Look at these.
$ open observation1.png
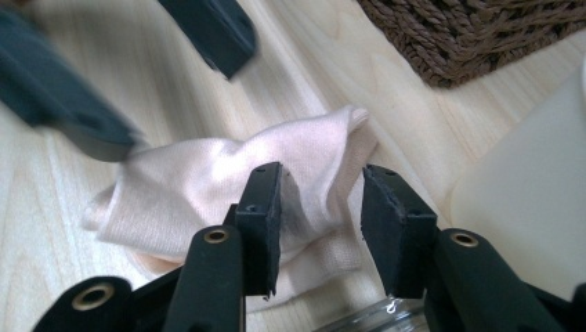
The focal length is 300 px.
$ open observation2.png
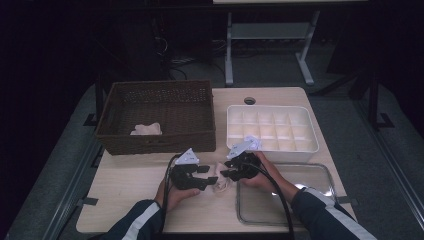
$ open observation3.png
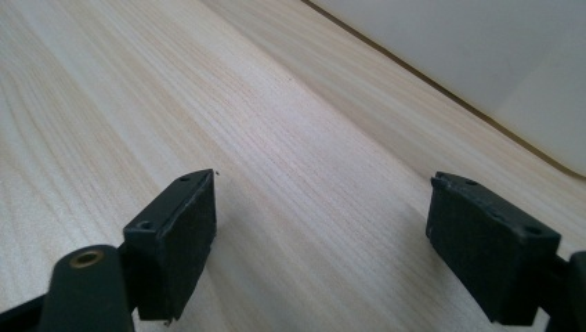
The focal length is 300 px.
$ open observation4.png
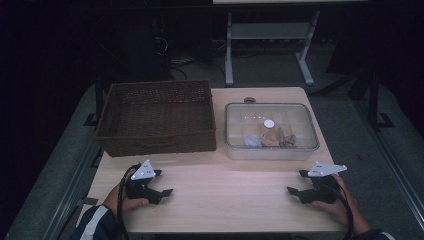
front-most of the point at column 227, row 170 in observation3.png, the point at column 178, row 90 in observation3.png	The point at column 227, row 170 in observation3.png.
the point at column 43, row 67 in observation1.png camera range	2.7 inches.
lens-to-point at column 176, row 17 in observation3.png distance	6.5 inches.
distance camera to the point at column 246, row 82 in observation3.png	5.5 inches.
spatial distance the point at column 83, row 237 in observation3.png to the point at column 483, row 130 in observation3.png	6.2 inches.
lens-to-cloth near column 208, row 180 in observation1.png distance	3.5 inches.
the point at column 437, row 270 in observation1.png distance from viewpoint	2.5 inches.
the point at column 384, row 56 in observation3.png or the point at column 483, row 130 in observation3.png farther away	The point at column 384, row 56 in observation3.png.
